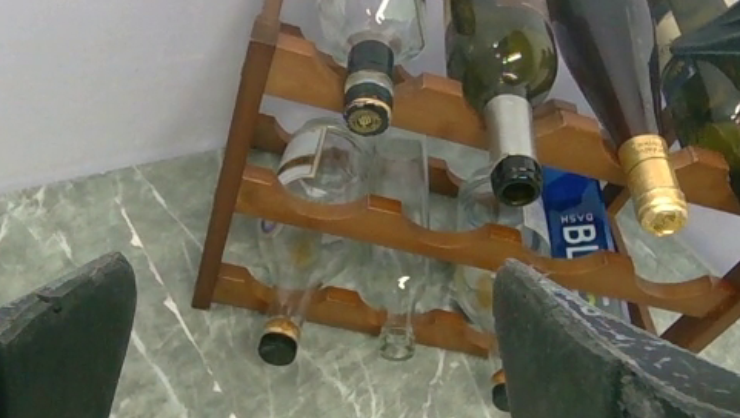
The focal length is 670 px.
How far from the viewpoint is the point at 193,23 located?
0.576 metres

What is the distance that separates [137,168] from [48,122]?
0.105 meters

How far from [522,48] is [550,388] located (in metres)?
0.357

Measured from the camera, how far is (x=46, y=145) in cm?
56.8

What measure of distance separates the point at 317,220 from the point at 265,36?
15.3cm

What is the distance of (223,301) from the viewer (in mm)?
557

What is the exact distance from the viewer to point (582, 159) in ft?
1.459

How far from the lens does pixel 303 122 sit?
0.707m

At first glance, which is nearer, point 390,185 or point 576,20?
point 576,20

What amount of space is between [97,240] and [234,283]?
0.132m

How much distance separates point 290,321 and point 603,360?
429 mm

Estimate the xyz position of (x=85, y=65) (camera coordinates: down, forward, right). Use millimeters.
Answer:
(-120, 540, -238)

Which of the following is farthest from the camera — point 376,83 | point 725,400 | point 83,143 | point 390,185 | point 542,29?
point 390,185

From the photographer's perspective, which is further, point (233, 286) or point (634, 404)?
point (233, 286)

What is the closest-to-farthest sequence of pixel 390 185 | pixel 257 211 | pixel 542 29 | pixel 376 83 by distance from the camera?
pixel 376 83, pixel 542 29, pixel 257 211, pixel 390 185

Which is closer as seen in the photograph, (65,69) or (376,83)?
(376,83)

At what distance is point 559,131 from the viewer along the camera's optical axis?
428 mm

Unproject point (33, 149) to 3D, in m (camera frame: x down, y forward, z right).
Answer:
(-0.052, 0.563, -0.295)

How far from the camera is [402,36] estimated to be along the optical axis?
1.381 feet

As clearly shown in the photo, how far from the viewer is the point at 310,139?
24.90 inches

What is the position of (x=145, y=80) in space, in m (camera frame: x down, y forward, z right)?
(-0.116, 0.586, -0.203)

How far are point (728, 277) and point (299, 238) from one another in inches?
14.40

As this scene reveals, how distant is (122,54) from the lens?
21.80 inches
